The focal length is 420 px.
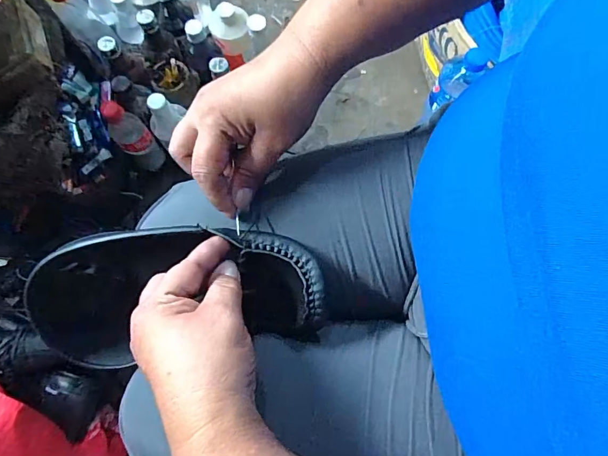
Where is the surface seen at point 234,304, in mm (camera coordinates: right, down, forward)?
(-41, 45, 247)

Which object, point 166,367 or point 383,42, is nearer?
point 166,367

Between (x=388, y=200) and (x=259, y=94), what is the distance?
5.04 inches

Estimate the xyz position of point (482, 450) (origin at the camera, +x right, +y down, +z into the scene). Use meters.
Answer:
(0.098, 0.122, 0.231)

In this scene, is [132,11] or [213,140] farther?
[132,11]

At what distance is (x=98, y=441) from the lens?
0.592 metres

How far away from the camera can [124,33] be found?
76.4cm

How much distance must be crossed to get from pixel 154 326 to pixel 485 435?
0.629 feet

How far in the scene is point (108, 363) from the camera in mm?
342

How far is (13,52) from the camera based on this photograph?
498mm

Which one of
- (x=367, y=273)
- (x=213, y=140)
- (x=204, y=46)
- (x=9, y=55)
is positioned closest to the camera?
(x=213, y=140)

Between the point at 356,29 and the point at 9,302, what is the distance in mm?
664

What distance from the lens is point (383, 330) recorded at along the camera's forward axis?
0.328 meters

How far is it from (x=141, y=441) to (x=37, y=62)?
45.4 cm

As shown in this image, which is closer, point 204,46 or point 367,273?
point 367,273

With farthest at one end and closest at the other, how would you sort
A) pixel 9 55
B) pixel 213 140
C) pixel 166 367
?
1. pixel 9 55
2. pixel 213 140
3. pixel 166 367

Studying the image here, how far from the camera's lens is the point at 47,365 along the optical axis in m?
0.590

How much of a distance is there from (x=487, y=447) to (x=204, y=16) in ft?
2.832

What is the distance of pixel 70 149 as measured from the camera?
73.9 cm

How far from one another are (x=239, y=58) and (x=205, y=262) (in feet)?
2.038

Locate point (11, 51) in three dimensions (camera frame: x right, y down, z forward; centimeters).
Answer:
(-34.7, -20.9, 49.8)

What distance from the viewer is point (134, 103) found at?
2.322ft

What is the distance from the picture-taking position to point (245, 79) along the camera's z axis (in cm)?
27.1
